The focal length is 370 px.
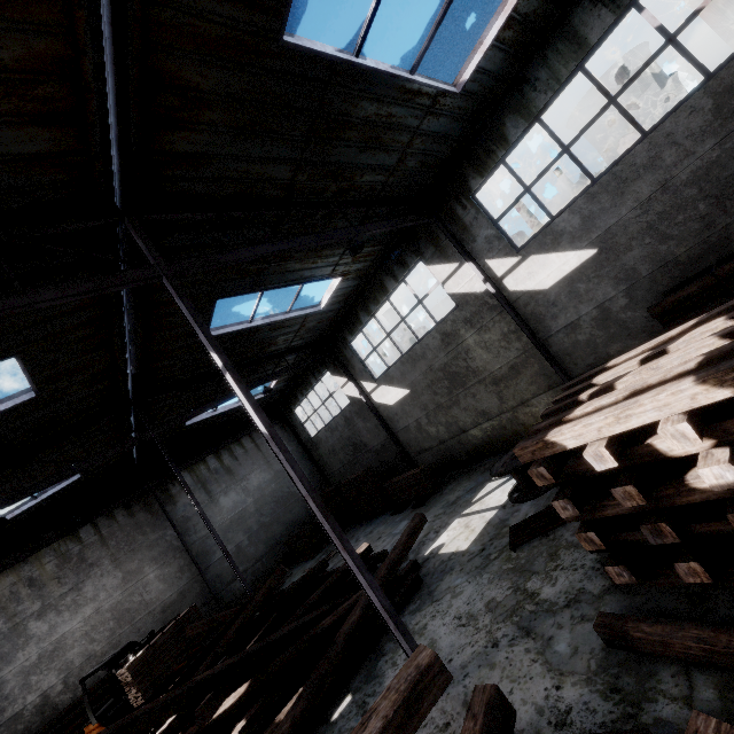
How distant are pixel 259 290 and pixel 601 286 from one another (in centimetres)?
890

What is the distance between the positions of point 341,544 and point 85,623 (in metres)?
16.8

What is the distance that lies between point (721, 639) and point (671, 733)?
852 mm

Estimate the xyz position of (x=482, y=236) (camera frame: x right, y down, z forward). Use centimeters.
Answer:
(324, -366, 1033)

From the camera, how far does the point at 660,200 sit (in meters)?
7.55

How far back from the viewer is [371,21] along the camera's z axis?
225 inches

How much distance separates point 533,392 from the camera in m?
11.1

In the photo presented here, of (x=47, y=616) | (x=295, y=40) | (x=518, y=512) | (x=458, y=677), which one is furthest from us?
(x=47, y=616)

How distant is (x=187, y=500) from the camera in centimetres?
1861

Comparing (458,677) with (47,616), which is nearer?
(458,677)

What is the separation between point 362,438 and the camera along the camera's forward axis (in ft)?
59.8

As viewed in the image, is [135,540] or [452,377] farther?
[135,540]

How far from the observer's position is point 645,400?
11.7ft

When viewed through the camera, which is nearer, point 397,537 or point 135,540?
point 397,537

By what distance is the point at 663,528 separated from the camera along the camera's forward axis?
3.69 m

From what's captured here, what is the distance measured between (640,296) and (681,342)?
4.85 meters

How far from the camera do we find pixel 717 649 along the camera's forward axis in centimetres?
304

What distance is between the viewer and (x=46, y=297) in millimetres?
4902

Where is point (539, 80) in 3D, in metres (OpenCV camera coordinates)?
(3.82, -6.34, 8.13)

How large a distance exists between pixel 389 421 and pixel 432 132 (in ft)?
36.3

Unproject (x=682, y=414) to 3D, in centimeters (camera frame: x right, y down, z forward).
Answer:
(289, 44, 336)

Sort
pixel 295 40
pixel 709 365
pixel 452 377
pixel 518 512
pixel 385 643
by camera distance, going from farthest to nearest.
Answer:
pixel 452 377, pixel 518 512, pixel 385 643, pixel 295 40, pixel 709 365

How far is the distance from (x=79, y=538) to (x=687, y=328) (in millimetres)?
21714
